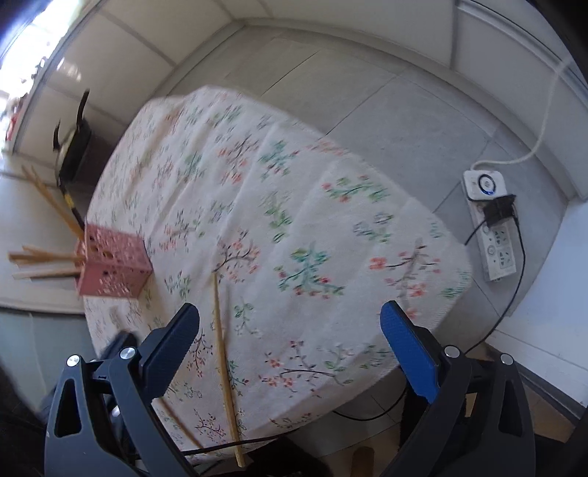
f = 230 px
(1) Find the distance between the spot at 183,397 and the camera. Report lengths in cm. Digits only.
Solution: 21.6
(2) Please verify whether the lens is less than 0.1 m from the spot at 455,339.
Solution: no
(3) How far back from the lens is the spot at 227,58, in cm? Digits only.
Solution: 76.3
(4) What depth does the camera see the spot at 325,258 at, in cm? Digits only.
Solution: 17.6
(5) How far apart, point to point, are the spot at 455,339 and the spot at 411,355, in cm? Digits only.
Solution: 39.1
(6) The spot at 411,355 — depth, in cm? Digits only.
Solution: 7.3
